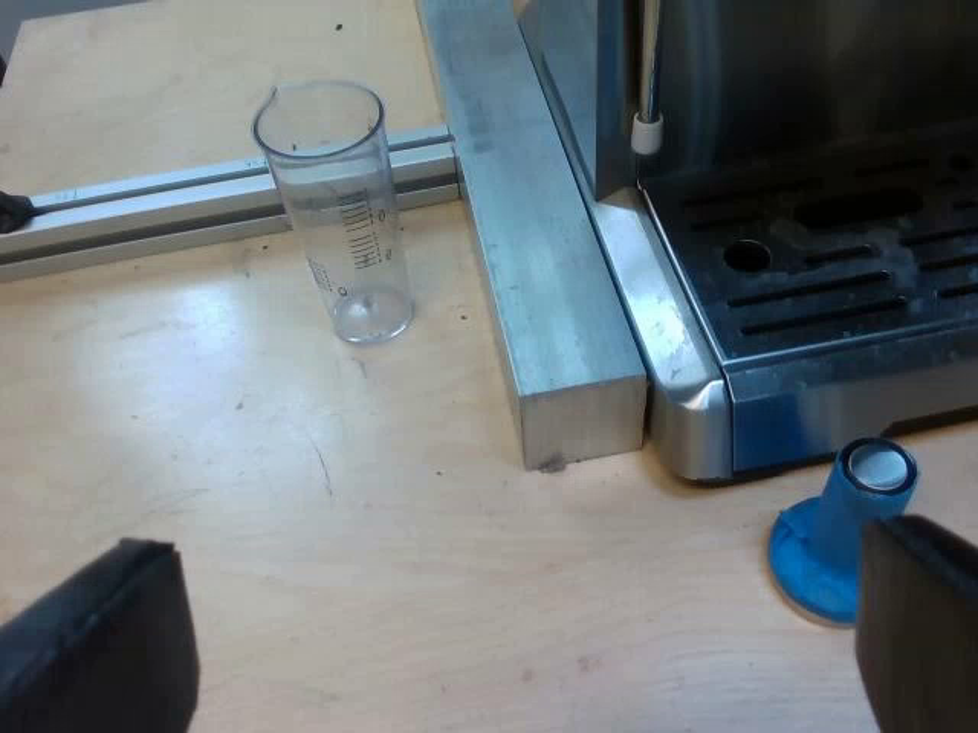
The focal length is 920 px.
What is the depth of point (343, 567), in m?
0.374
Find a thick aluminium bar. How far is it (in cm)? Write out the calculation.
Pixel: (535, 260)
Endpoints: (477, 236), (586, 211)
Span in the image = sqrt((586 - 477)**2 + (236 - 211)**2) = 112 px
Actual span ~ 5.1 cm
Distance = focal length * actual span / span in the image = 920 * 5.1 / 112 = 41.9 cm
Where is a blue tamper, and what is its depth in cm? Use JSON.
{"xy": [844, 527], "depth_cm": 31.6}
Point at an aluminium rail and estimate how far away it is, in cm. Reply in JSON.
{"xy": [139, 206], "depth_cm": 48.1}
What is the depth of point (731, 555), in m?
0.364
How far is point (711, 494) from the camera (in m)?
0.383
